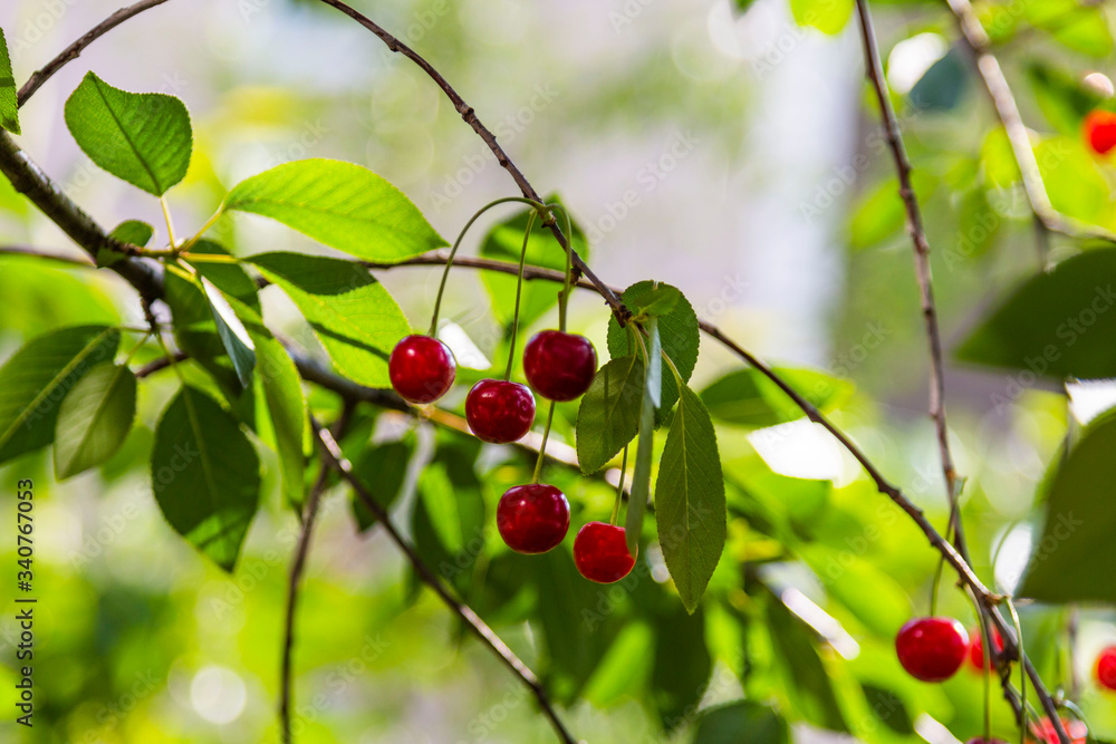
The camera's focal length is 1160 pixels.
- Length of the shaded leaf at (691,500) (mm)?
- 60 mm
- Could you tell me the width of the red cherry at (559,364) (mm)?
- 20 mm
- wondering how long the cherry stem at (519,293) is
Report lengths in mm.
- 47 mm
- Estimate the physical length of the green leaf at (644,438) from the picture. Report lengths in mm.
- 55 mm
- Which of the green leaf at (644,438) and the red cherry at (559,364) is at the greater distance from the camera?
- the red cherry
